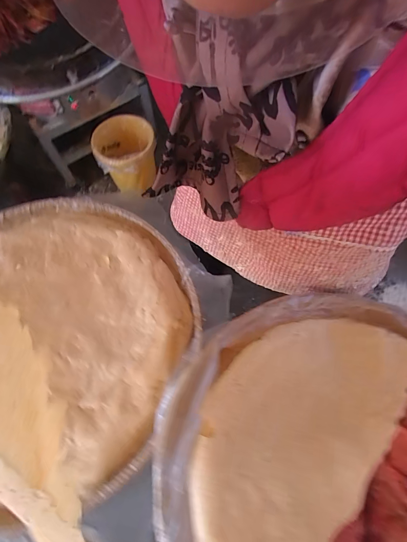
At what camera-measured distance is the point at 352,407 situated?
605 millimetres

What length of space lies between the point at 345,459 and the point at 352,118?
615mm

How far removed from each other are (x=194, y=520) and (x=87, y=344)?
434 mm

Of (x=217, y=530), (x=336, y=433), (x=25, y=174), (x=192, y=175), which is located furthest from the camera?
(x=25, y=174)

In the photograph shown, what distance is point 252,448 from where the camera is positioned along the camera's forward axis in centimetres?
56.3

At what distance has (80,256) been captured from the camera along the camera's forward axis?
848mm

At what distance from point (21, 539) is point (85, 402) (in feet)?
0.890

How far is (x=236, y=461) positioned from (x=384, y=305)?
44.8 centimetres

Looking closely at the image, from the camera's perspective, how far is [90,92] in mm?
1061

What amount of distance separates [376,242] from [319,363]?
0.908 feet

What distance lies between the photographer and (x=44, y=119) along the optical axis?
107.6cm

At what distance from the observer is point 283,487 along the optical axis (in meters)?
0.541

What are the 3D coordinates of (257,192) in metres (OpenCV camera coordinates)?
(0.046, -0.066, 0.260)

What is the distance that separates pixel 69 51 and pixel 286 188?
99.1 centimetres

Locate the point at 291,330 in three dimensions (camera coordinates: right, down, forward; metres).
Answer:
(0.182, 0.123, 0.636)

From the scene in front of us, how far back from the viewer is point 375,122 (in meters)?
0.167

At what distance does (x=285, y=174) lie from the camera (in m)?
0.229

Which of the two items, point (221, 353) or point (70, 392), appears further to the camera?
point (70, 392)

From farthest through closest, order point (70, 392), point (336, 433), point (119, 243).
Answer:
1. point (119, 243)
2. point (70, 392)
3. point (336, 433)

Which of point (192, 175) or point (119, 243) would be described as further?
point (119, 243)

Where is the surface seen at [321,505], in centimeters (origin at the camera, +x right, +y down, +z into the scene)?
(20.3, 40.6, 53.4)

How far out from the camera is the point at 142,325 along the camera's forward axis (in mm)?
774
